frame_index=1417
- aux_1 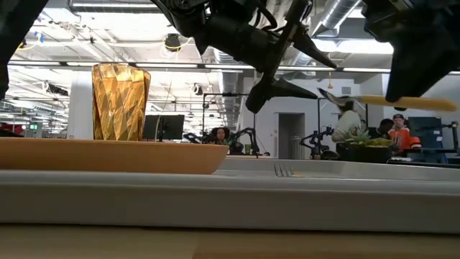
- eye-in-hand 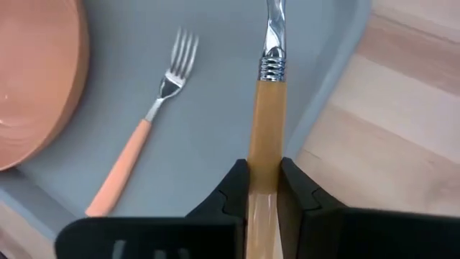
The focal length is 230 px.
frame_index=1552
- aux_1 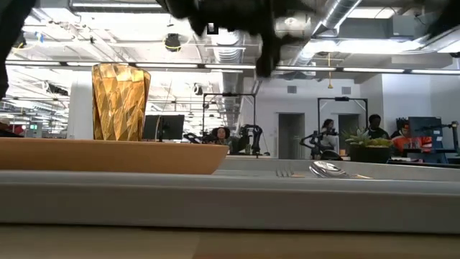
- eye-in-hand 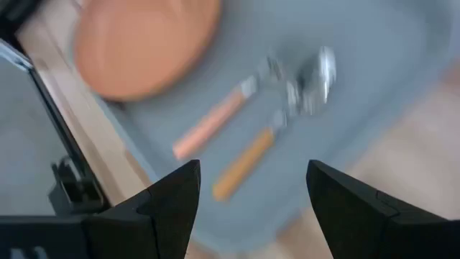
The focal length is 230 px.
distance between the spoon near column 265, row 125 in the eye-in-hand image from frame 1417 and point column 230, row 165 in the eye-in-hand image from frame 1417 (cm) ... 11.7
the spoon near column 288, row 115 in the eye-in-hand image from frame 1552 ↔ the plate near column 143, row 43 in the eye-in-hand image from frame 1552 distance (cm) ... 25.1
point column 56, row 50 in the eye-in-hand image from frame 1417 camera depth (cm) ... 26.1
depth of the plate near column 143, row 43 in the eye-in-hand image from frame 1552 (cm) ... 36.0
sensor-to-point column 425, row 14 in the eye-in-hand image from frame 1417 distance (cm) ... 17.7
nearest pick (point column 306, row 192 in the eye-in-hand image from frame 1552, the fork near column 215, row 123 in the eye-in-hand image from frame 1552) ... point column 306, row 192 in the eye-in-hand image from frame 1552
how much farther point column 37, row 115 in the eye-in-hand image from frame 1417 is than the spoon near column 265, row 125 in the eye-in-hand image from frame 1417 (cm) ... 16.6
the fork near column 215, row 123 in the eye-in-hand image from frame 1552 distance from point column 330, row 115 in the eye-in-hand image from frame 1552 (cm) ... 13.3
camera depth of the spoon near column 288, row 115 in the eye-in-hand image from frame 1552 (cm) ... 26.6
